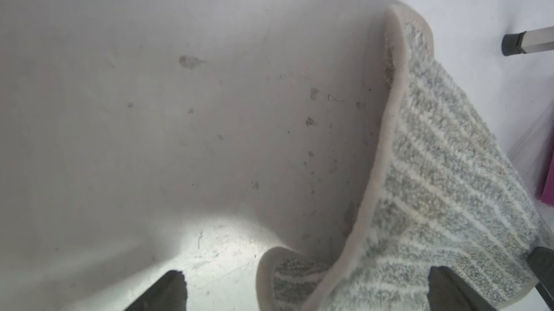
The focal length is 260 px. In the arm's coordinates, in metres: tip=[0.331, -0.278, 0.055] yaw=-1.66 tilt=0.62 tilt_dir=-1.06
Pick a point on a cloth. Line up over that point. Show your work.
Cloth: at (445, 210)
Where the gripper would land: (258, 234)
Error right in the image ≈ 0.076 m
Error up in the image ≈ 0.011 m
Image right, in the arm's axes = (cos(yaw), sin(yaw)) = (cos(-1.66), sin(-1.66)) = (-0.089, -0.996)
Image up, in the arm's axes = (-sin(yaw), cos(yaw)) = (0.996, -0.089)
Move = error right · image right + error up · image up = 0.076 · (-0.089, -0.996) + 0.011 · (0.996, -0.089) = (0.004, -0.077) m
Goal = tip + move = (0.331, -0.278) + (0.004, -0.077) = (0.335, -0.355) m
Length of the move = √(0.004² + (-0.077)²) = 0.077 m
Lined up before the move (within 0.02 m)? 0.077 ≥ 0.02, so no
